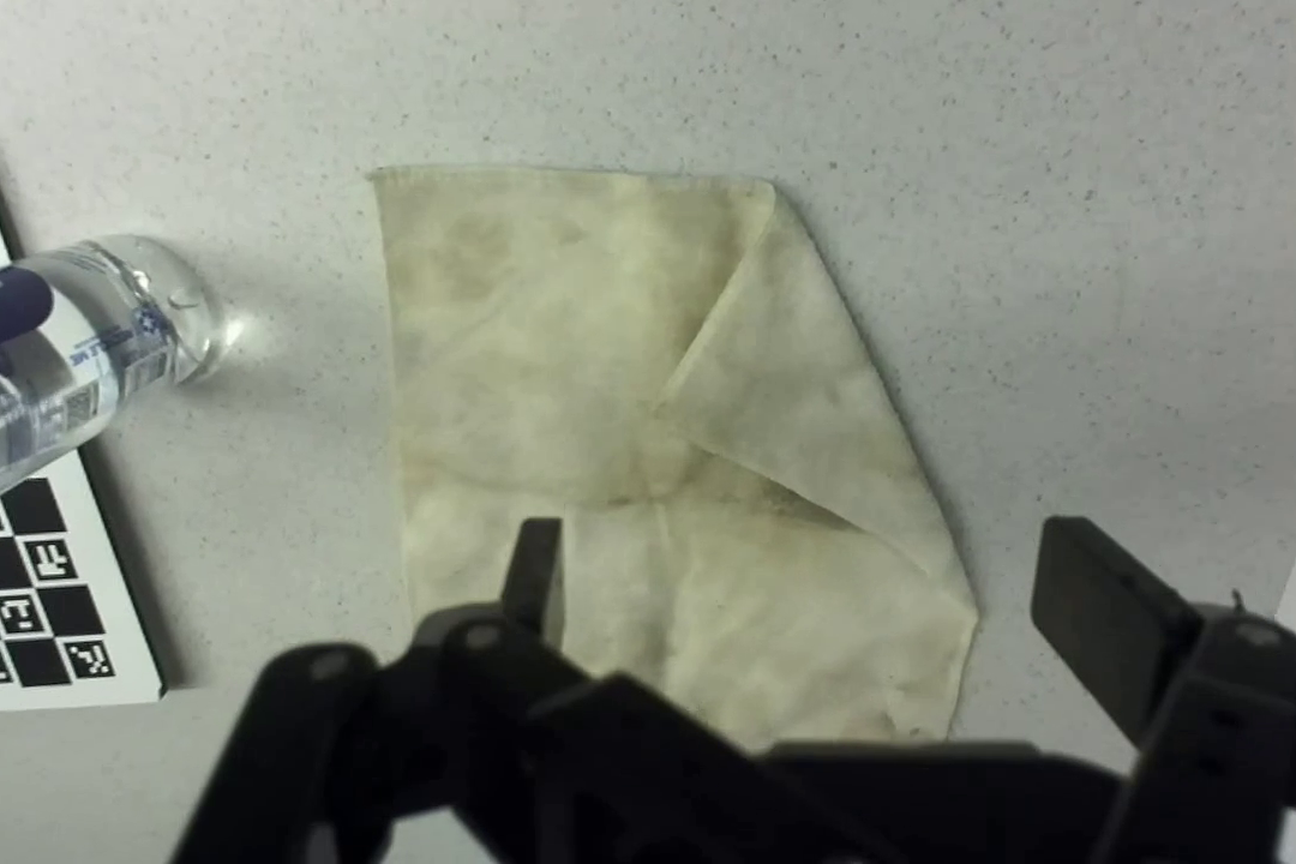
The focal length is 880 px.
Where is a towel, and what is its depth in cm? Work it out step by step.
Pixel: (640, 397)
Endpoints: (401, 474), (905, 434)
Size in the image = sqrt((905 - 401)^2 + (474 - 434)^2) = 506 px
True size: about 23.8 cm
Depth = focal length * true size / size in the image = 880 * 23.8 / 506 = 41.4 cm
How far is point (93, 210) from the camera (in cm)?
39.2
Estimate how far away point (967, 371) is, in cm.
38.4
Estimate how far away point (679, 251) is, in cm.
37.3
